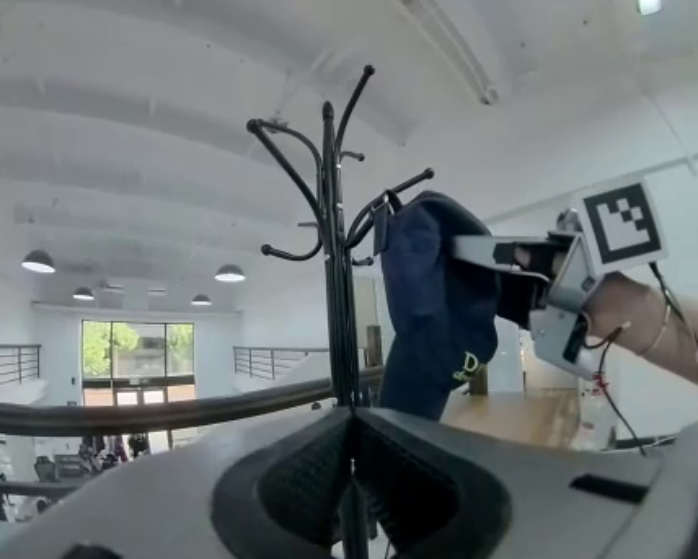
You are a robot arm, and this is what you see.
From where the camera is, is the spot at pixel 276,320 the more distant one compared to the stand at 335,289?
Yes
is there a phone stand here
No
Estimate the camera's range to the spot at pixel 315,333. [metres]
Roughly 4.45 meters
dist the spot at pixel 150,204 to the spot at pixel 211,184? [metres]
Roughly 1.22 meters
